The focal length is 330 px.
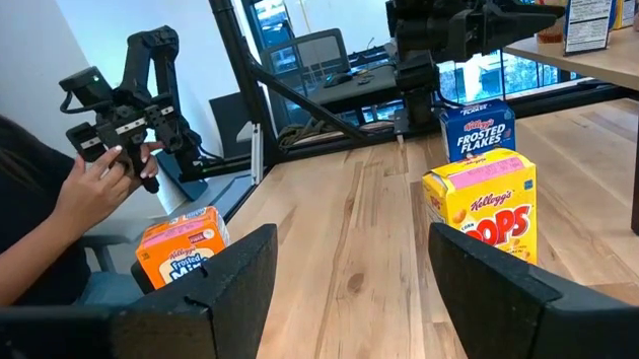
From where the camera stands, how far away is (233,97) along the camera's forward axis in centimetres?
338.7

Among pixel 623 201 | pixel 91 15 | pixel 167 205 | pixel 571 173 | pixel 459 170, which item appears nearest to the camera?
pixel 459 170

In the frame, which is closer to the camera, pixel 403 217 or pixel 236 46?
pixel 403 217

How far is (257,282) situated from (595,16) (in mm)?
475

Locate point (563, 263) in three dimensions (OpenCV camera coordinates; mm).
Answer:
(227, 78, 298)

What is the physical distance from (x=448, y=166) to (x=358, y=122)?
0.865m

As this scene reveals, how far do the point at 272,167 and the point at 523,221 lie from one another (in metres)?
0.619

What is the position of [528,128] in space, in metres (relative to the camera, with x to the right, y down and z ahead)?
(0.385, -0.094, 0.594)

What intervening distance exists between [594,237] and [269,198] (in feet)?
1.591

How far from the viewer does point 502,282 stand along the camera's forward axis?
67 mm

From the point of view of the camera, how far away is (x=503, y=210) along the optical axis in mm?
245

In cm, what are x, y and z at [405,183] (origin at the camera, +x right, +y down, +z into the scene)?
(14.0, 0.6, 53.4)

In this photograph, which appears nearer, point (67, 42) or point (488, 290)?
point (488, 290)

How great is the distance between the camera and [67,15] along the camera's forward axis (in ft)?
7.291

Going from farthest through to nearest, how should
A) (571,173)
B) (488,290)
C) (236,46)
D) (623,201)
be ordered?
(236,46) > (571,173) > (623,201) > (488,290)

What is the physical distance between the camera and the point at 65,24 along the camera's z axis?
2220 mm

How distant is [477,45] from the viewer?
404 millimetres

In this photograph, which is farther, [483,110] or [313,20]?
[313,20]

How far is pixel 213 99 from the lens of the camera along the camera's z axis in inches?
135.85

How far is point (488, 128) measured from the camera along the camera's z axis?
370 mm

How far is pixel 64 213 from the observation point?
50.8 centimetres

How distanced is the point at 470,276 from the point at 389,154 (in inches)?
23.55

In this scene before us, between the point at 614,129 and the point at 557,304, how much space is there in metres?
0.624
